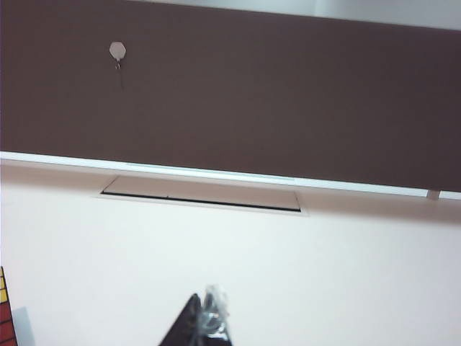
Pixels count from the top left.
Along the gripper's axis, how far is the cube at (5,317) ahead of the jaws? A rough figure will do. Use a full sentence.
Along the tool axis, the cube at (5,317) sits beyond the tool tip by 10 cm.

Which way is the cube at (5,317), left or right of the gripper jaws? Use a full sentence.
With respect to the fingers, the cube at (5,317) is located on the left.

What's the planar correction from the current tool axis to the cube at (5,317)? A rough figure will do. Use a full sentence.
To line the gripper up with the cube at (5,317) in its own frame, it should move 18 cm left and 16 cm down.

